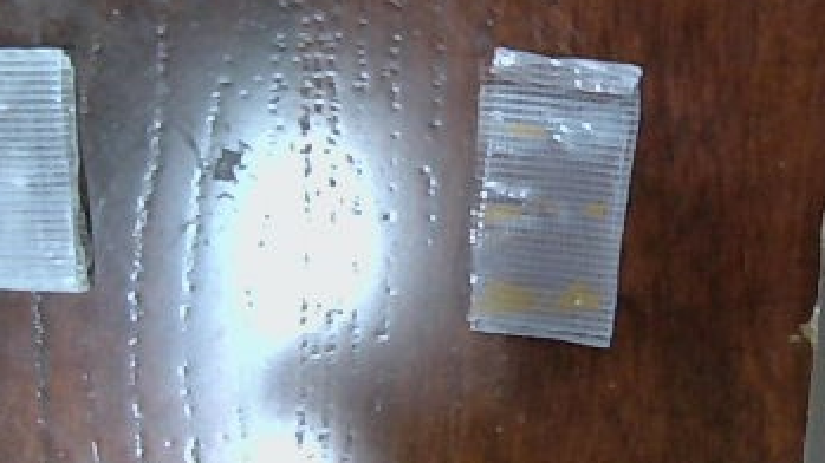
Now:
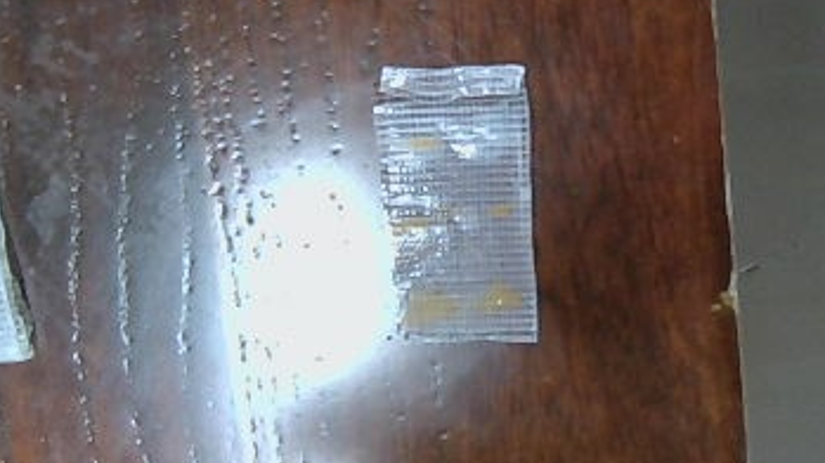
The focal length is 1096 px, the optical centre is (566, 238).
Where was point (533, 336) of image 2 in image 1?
[605, 341]
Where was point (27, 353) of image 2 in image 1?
[83, 285]
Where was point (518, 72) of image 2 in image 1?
[635, 73]
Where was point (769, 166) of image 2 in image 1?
hidden
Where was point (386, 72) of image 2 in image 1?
[499, 53]
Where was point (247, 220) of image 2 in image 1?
[329, 182]
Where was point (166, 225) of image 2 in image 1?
[248, 175]
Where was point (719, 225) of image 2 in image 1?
[812, 257]
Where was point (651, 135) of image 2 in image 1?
[758, 156]
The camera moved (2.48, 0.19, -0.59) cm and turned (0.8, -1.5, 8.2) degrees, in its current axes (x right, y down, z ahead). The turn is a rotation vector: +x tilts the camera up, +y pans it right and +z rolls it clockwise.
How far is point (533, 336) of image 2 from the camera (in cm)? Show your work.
Match in image 1: (605, 341)
Lens distortion: small
With the camera's turn undone = (605, 341) rotated by (-0.8, 1.5, -8.2) degrees = (649, 348)
Disparity in x = 649 − 533 = 116 px
Pixels from centre = 649 − 566 = 83 px
Depth = (focal length × move right − pixels from centre × move ahead) / disparity = (1096 × 2.48 − 83 × (-0.59)) / 116 = (2718.08 − (-48.97)) / 116 = 2767.05 / 116 = 23.9 cm
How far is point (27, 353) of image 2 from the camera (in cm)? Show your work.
Match in image 1: (83, 285)
Lens distortion: small
With the camera's turn undone = (83, 285) rotated by (-0.8, 1.5, -8.2) degrees = (129, 365)
Disparity in x = 129 − 27 = 102 px
Pixels from centre = 129 − 566 = -437 px
Depth = (focal length × move right − pixels from centre × move ahead) / disparity = (1096 × 2.48 − (-437) × (-0.59)) / 102 = (2718.08 − 257.83) / 102 = 2460.25 / 102 = 24.1 cm
